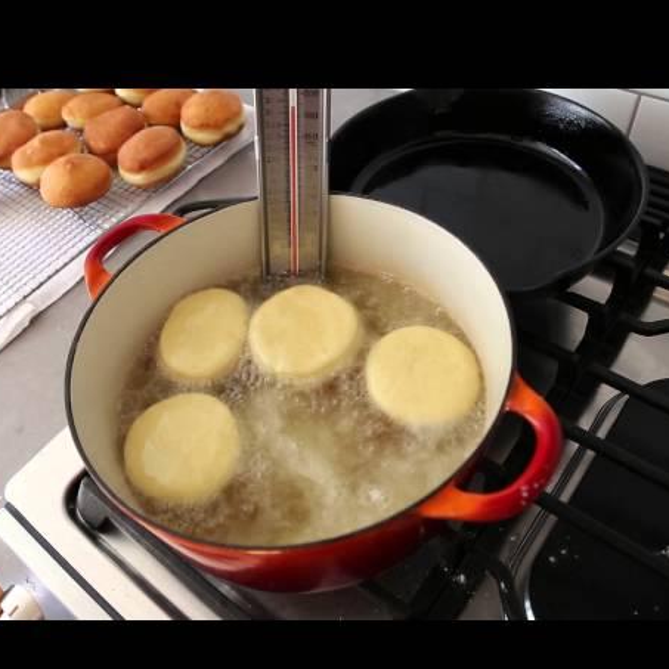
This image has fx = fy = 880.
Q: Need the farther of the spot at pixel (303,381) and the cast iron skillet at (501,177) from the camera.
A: cast iron skillet at (501,177)
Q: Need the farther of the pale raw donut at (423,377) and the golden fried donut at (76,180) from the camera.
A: golden fried donut
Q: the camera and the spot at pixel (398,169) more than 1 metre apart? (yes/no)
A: no
